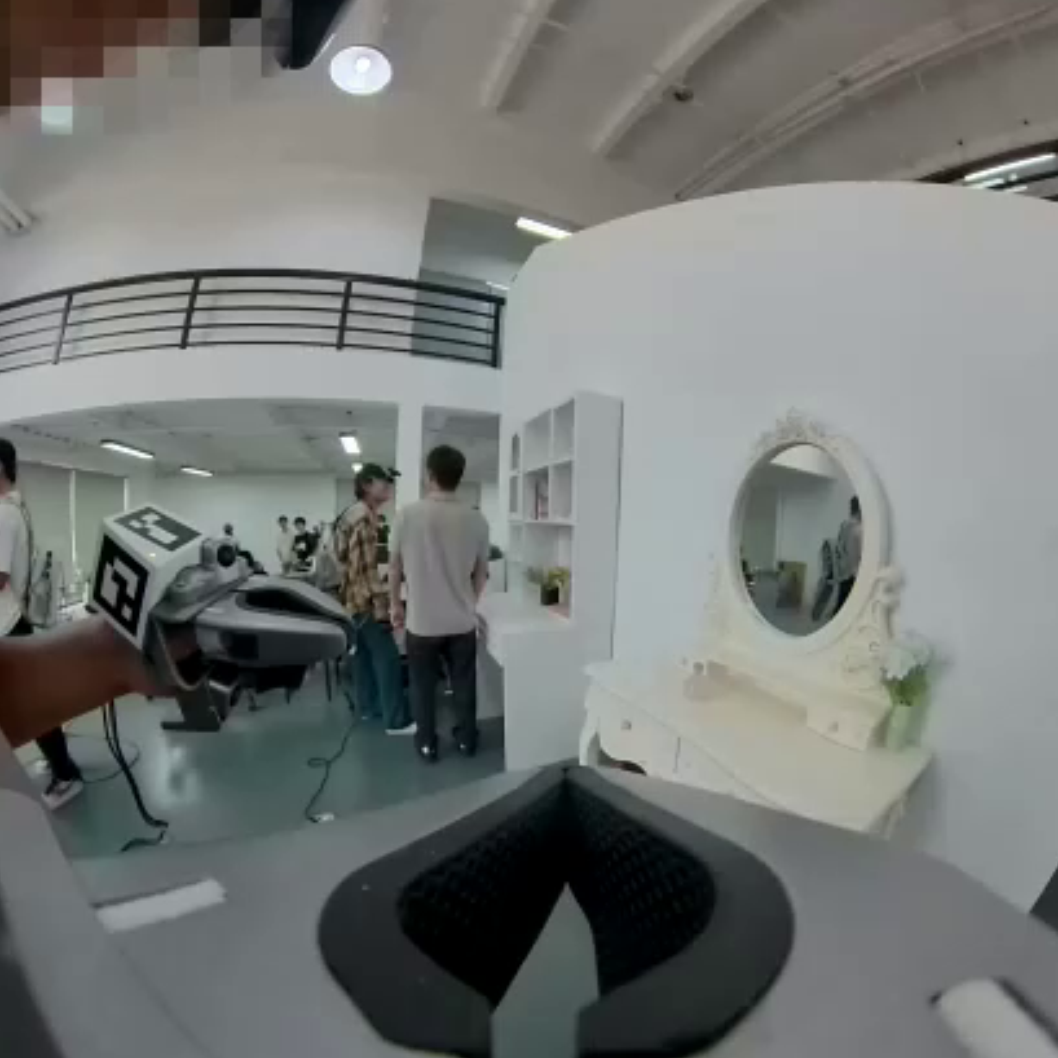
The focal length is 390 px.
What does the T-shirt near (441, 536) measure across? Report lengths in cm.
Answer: 40.8 centimetres.
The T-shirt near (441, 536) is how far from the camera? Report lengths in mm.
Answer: 1799 millimetres.
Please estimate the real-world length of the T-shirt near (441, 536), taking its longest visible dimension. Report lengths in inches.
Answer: 26.1 inches.
